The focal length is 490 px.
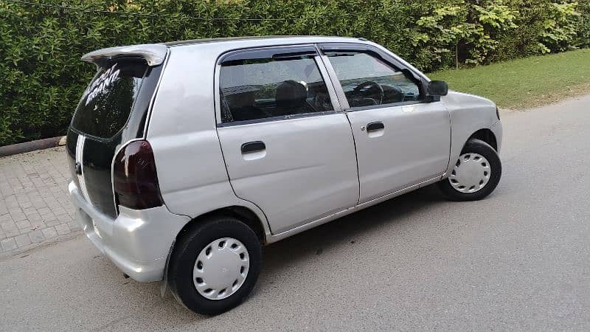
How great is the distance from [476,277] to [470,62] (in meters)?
11.5

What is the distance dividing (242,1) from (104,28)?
99.0 inches

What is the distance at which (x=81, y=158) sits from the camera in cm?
320

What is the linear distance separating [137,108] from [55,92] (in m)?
5.00

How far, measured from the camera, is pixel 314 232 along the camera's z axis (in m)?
4.43

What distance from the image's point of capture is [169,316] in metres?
3.25

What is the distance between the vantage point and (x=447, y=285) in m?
3.36

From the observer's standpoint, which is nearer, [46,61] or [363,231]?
[363,231]

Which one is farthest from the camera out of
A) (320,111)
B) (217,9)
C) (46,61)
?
(217,9)

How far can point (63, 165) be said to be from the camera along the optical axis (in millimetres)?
6664

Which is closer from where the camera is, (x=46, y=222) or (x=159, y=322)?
(x=159, y=322)

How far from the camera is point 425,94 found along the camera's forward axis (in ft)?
14.1

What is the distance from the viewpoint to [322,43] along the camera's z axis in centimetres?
376

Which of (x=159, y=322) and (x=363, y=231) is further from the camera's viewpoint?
(x=363, y=231)

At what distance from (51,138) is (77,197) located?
4.66 metres

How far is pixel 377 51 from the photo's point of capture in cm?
412

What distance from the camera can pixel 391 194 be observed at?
414cm

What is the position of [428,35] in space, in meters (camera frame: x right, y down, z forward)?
(3.37, -3.29, 12.30)

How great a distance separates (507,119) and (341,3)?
419cm

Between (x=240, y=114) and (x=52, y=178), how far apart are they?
4.06m

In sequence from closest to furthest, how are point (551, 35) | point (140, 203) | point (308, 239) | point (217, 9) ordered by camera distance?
1. point (140, 203)
2. point (308, 239)
3. point (217, 9)
4. point (551, 35)

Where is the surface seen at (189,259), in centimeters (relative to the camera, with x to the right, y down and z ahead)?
(-64, 57, 298)

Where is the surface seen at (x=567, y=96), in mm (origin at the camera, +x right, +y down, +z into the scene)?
(5543, -1418, 9945)
